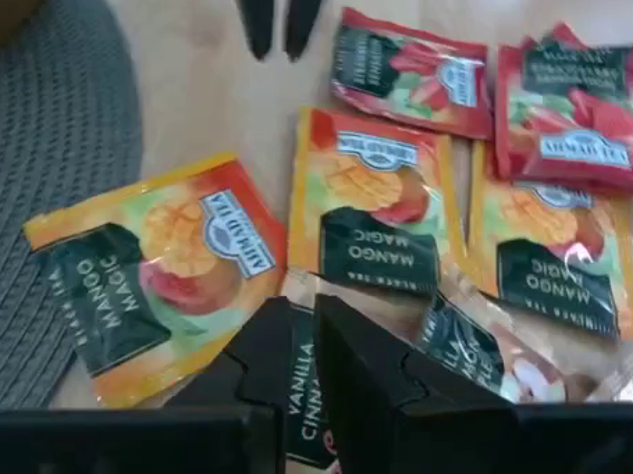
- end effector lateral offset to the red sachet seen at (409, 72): 6 centimeters right
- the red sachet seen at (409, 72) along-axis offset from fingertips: 12 centimeters
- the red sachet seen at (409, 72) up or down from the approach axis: up
